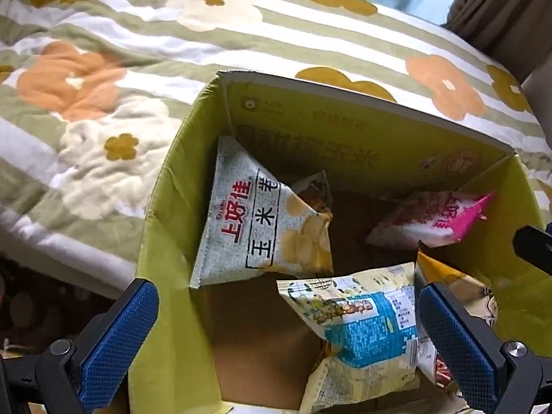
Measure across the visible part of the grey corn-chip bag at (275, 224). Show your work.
Actual size ≈ 9.2 cm
Opposite edges: (207, 211), (328, 235)
Size in the image = √((328 - 207)² + (235 - 211)²) = 123 px
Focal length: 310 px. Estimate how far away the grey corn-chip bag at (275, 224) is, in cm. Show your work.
Distance from the camera = focal length × actual size / size in the image = 310 × 9.2 / 123 = 23.2 cm
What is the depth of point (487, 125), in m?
0.810
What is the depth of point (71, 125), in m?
0.482
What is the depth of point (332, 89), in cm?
21.5
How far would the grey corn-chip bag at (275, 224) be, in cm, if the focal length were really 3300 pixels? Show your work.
Distance from the camera = focal length × actual size / size in the image = 3300 × 9.2 / 123 = 246.8 cm
